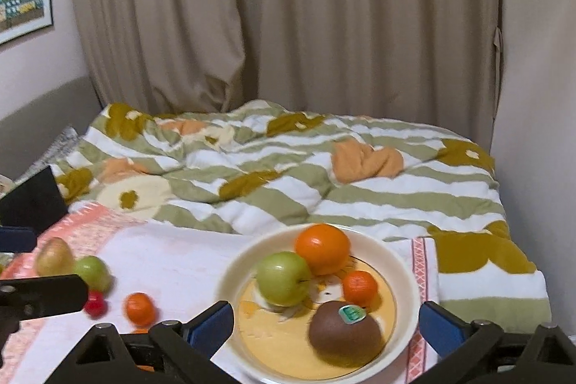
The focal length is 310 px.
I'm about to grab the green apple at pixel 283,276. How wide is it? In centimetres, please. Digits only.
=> 5.3
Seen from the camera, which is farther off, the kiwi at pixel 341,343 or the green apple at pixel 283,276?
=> green apple
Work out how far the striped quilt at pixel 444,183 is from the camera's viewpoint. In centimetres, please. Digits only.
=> 80.1
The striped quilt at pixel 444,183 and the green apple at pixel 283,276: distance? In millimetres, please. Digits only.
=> 662
